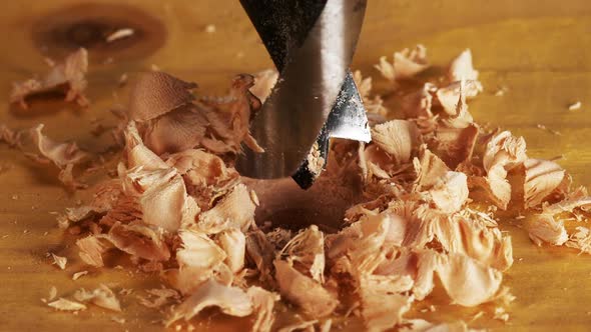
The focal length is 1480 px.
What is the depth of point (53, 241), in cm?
27.1
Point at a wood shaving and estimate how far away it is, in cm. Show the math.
Location: (57, 81)
Endpoints: (10, 99), (87, 69)
Apparent size = sqrt((87 - 10)**2 + (99 - 69)**2) = 83 px
True size ~ 1.7 cm
Distance from the camera = focal length * true size / apparent size = 1480 * 1.7 / 83 = 30.3 cm
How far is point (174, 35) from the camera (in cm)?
33.4
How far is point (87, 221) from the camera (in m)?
0.274
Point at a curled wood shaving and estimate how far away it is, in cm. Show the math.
Location: (215, 299)
Endpoints: (174, 308), (248, 297)
Apparent size = sqrt((248 - 174)**2 + (308 - 297)**2) = 75 px
True size ~ 1.3 cm
Distance from the camera = focal length * true size / apparent size = 1480 * 1.3 / 75 = 25.7 cm
